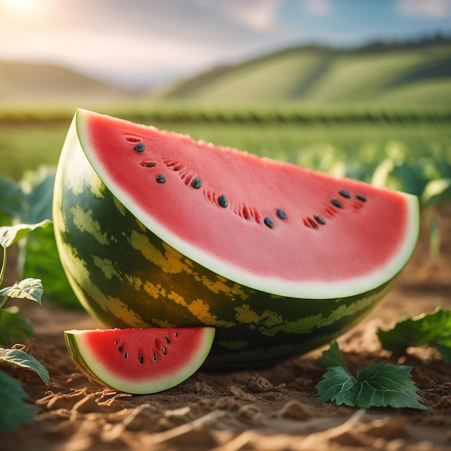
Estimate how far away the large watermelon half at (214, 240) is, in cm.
39.4
